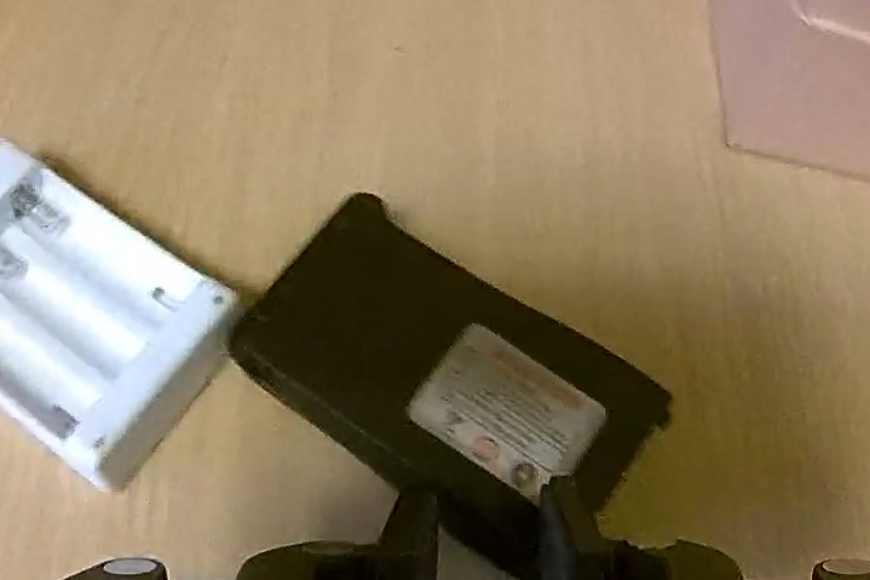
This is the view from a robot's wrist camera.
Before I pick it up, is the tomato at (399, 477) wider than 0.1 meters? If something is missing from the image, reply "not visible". not visible
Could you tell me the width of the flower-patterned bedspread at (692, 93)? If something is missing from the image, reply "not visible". not visible
Whats the length of the flat black battery pack at (447, 367)
If something is missing from the image, reply "not visible". about 0.08 meters
Do you have the white ribbed plastic battery holder in sight? yes
What's the depth of the wood-grain bench at (362, 22) in this frame? If something is missing from the image, reply "not visible". about 0.25 meters
